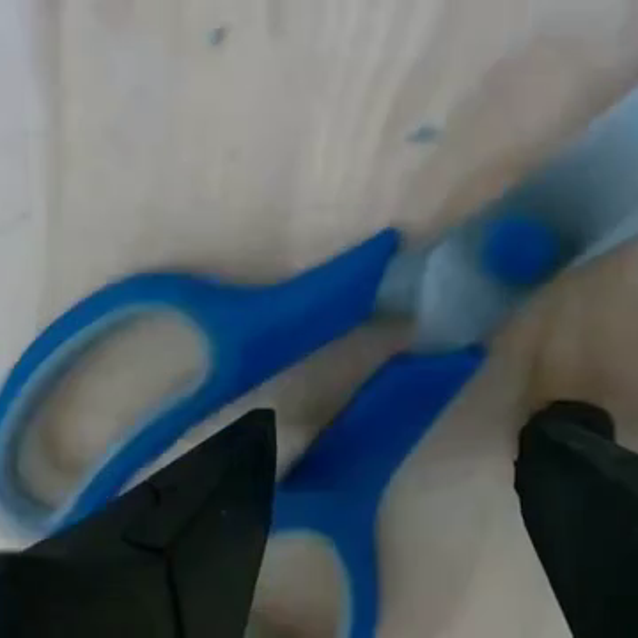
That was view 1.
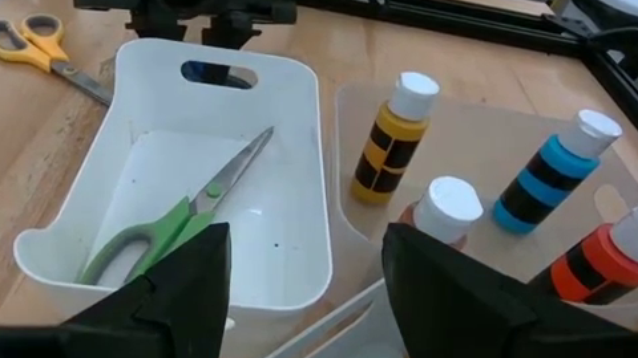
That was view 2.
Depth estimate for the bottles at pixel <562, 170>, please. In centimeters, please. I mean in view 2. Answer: around 28.3 centimeters
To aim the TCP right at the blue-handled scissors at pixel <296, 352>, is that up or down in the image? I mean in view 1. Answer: up
